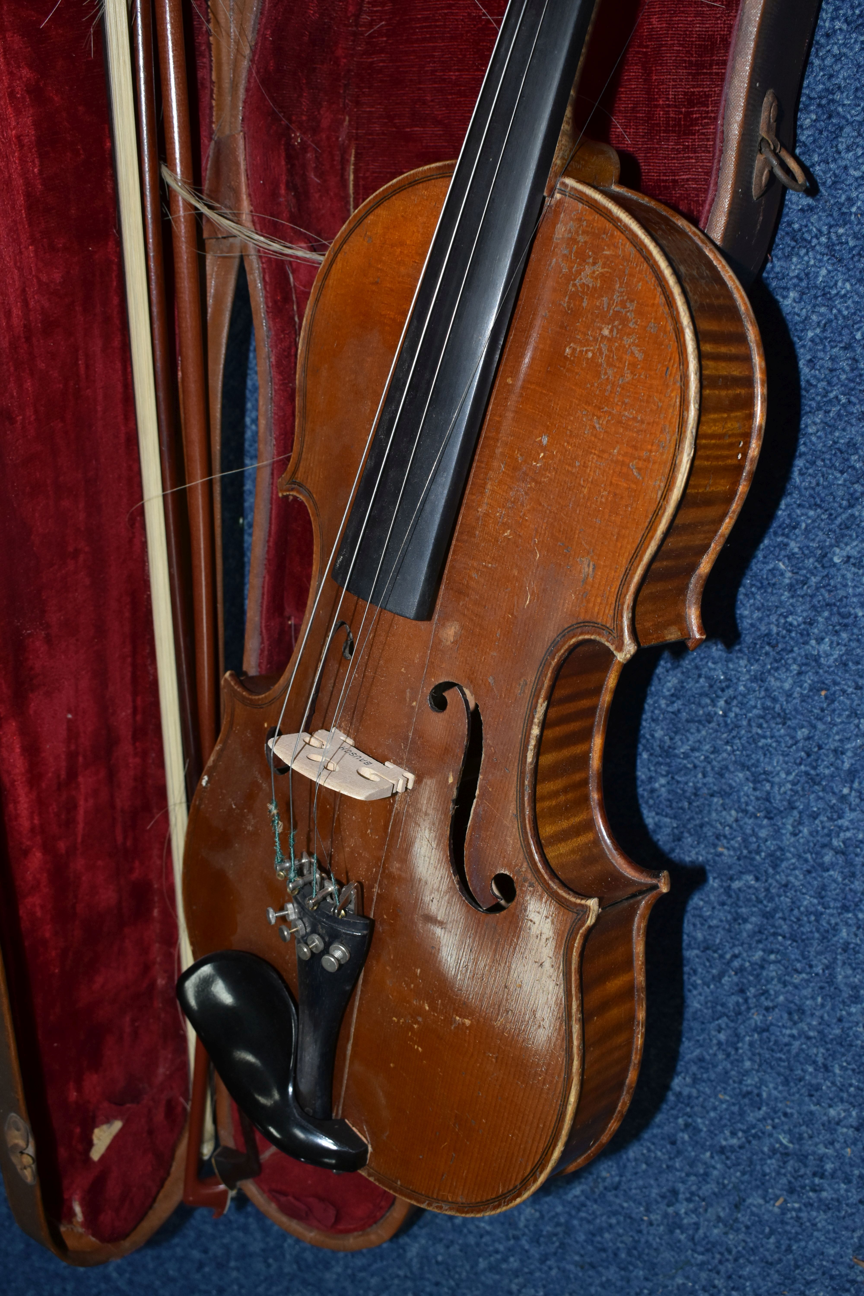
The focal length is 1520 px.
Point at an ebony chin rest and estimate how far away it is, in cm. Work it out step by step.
Location: (261, 1054)
Endpoints: (204, 958), (331, 1168)
Apparent size = sqrt((331 - 204)**2 + (1168 - 958)**2) = 245 px
Real size ~ 7.4 cm
Distance = focal length * real size / apparent size = 1520 * 7.4 / 245 = 45.9 cm
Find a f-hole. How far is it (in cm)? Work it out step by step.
Location: (468, 801)
Endpoints: (450, 679), (483, 912)
Apparent size = sqrt((483 - 450)**2 + (912 - 679)**2) = 235 px
Real size ~ 6.7 cm
Distance = focal length * real size / apparent size = 1520 * 6.7 / 235 = 43.3 cm
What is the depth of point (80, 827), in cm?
53.6
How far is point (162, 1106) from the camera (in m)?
0.589
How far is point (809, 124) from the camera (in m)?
0.443
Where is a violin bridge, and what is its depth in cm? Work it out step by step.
Location: (341, 765)
Endpoints: (270, 740), (412, 787)
Apparent size = sqrt((412 - 270)**2 + (787 - 740)**2) = 150 px
Real size ~ 4.4 cm
Distance = focal length * real size / apparent size = 1520 * 4.4 / 150 = 44.6 cm
